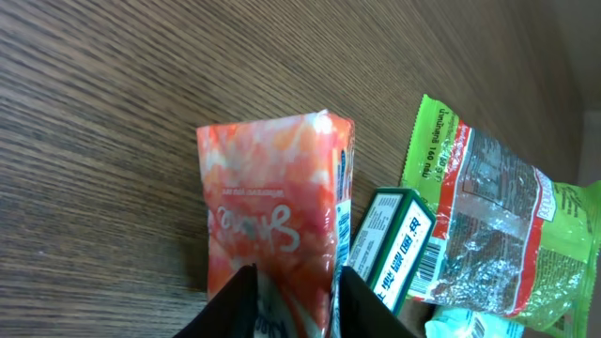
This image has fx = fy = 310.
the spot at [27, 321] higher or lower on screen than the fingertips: lower
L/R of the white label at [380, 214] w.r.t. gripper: right
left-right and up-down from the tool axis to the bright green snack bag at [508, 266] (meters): right: 0.142, then down: 0.074
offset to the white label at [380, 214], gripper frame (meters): right: 0.047, then down: 0.024, then forward: 0.074
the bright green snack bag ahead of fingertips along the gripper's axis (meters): 0.087
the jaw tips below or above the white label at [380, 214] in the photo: below
